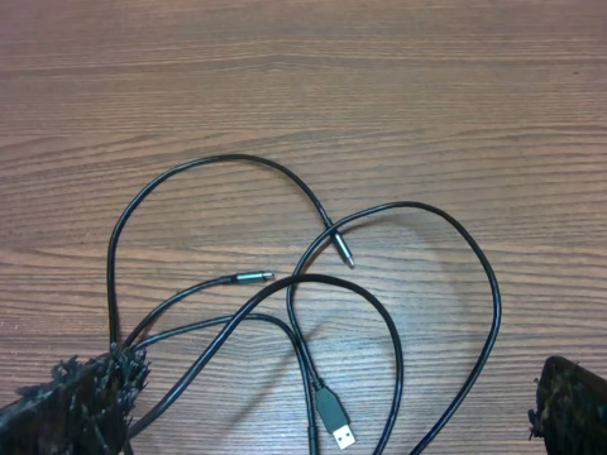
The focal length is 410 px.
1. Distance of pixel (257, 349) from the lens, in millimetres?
Its depth is about 315 mm.
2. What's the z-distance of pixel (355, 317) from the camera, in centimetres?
Looks like 31.6 cm.
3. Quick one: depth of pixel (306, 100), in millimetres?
413 mm or so.
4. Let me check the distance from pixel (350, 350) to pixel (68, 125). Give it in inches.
Somewhere around 14.1 in.
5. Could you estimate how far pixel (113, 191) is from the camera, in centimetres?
39.3 cm.
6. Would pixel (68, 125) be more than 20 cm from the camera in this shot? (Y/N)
Y
